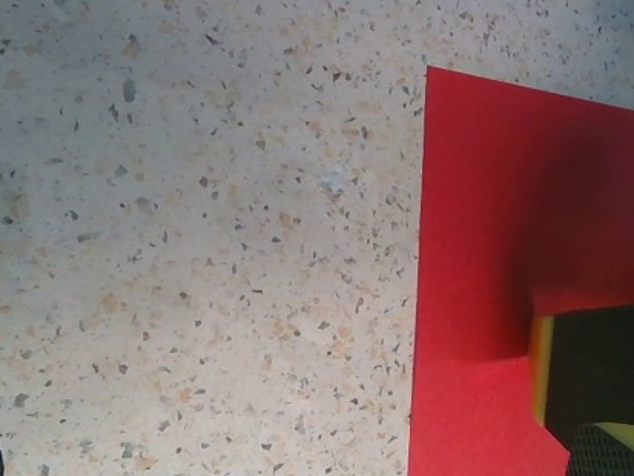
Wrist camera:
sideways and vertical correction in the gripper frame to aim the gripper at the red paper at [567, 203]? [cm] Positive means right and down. [+10.6, +2.0]
